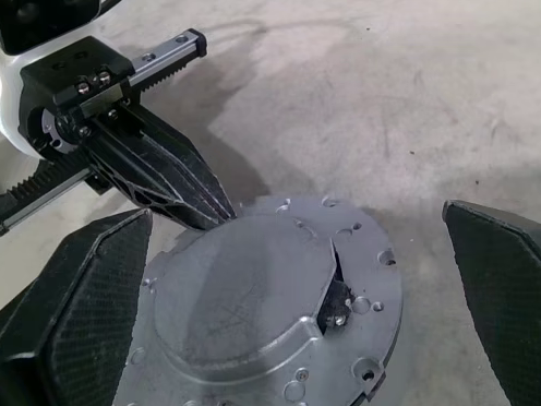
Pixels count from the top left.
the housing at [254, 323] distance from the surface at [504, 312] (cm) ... 6
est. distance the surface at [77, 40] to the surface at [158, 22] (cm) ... 17
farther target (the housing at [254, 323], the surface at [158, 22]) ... surface at [158, 22]
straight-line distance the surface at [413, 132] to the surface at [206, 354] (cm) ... 13
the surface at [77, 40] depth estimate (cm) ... 17
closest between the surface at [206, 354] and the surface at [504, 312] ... surface at [504, 312]
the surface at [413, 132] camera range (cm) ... 19
